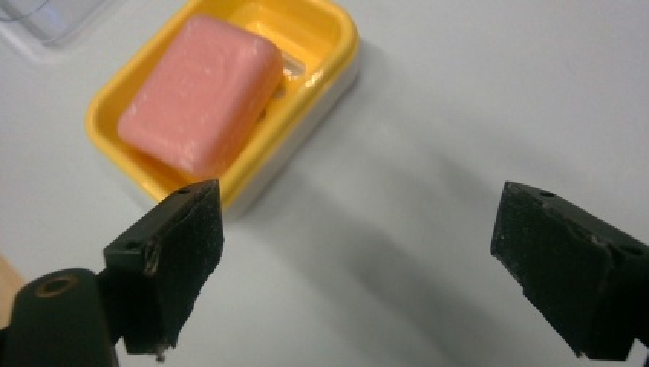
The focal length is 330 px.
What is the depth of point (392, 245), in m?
0.166
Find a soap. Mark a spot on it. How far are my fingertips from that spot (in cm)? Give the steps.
Where the fingertips would meet: pixel (350, 208), depth: about 11.2 cm
Soap: pixel (192, 112), depth: about 15.2 cm
Forward = object depth - fingertip depth = 15.2 - 11.2 = 4.0 cm
Right of the fingertips: about -6.9 cm
Down from the fingertips: about -4.1 cm
Distance = sqrt(forward^2 + right^2 + down^2) = sqrt(4.0^2 + (-6.9)^2 + (-4.1)^2) = 9.0 cm
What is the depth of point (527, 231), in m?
0.080
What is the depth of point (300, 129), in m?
0.163
